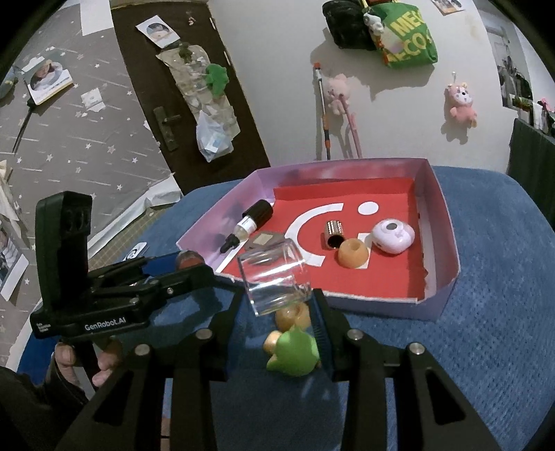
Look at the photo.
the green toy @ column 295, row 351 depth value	147 millimeters
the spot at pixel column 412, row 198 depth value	274 millimeters
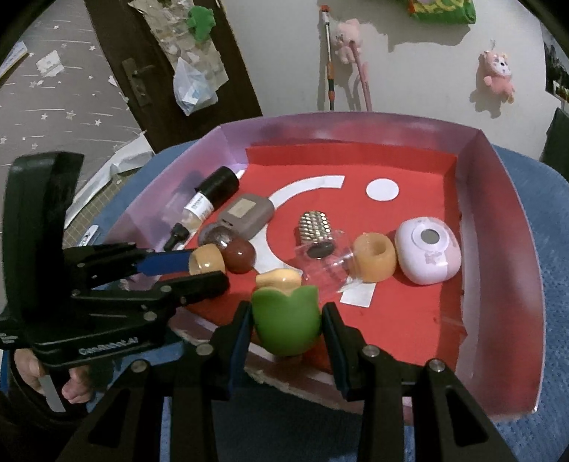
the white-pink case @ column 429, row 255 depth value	119 millimeters
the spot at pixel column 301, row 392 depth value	79 millimeters
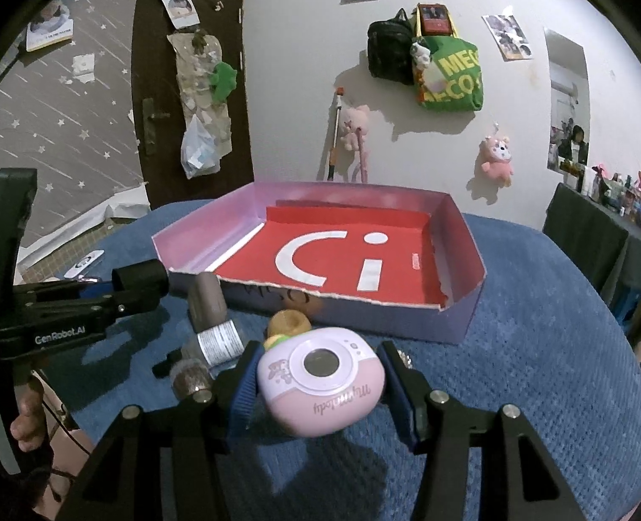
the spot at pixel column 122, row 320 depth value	223 millimeters
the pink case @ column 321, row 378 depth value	87 millimeters
